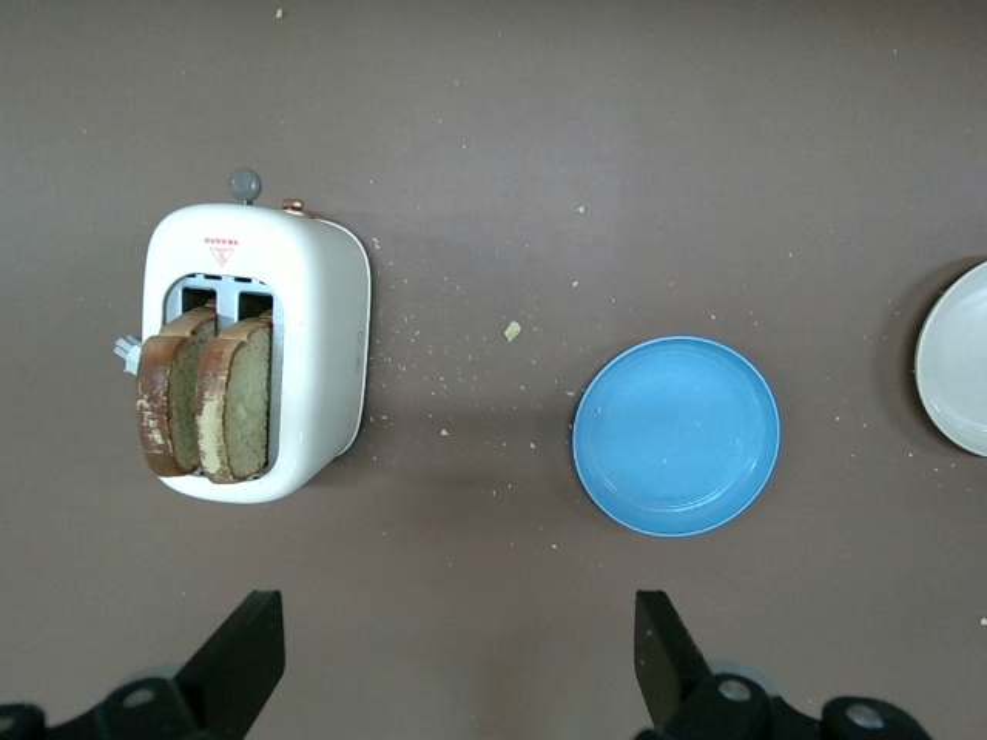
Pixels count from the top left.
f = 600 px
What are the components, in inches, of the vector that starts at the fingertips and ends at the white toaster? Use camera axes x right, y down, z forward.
(-6.5, -5.7, 9.9)

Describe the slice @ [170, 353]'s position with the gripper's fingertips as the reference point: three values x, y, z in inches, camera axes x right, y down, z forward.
(-7.7, -3.0, 8.2)

